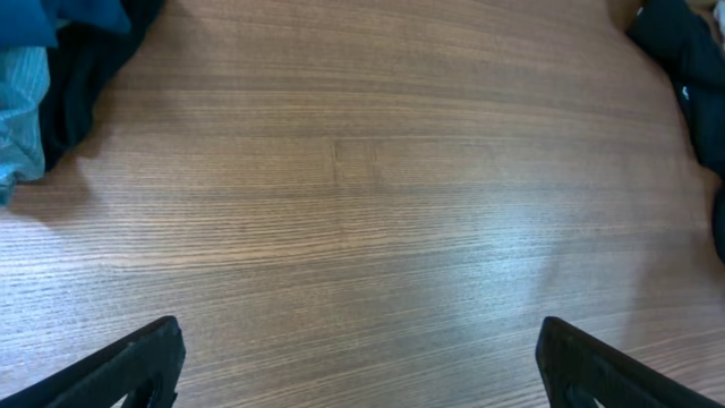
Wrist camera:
Q: After going 3 inches forward, am I still short of the black garment @ (94, 51)? Answer yes or no.
A: Yes.
Q: Exercise: find the lateral displacement from the fingertips to the blue garment @ (24, 60).
A: 7.2 inches left.
Q: The black garment @ (94, 51) is to the right of the end effector, true? Answer yes or no.
A: No.
Q: Robot self-check: advance 2.7 inches in gripper direction; still short of the blue garment @ (24, 60)? Answer yes or no.
A: Yes.
Q: Up or down, in the image from the gripper's camera, to point the fingers at the blue garment @ (24, 60)?
A: Up.
